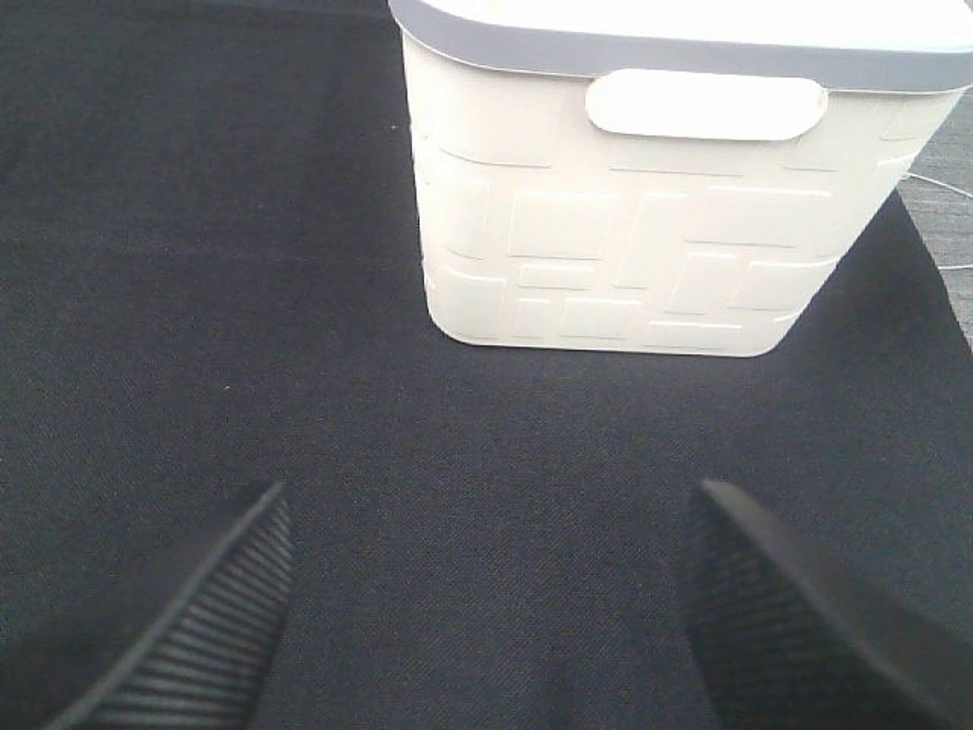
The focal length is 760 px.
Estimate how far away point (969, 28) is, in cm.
28.7
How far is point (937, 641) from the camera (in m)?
0.08
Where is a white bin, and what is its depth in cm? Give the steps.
Location: (640, 199)
Edge pixels: (415, 178), (900, 178)
Size in the image = 900 - 415 = 485 px
True size: about 20.8 cm
Distance from the camera = focal length * true size / size in the image = 760 * 20.8 / 485 = 32.6 cm
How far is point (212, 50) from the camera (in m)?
0.61
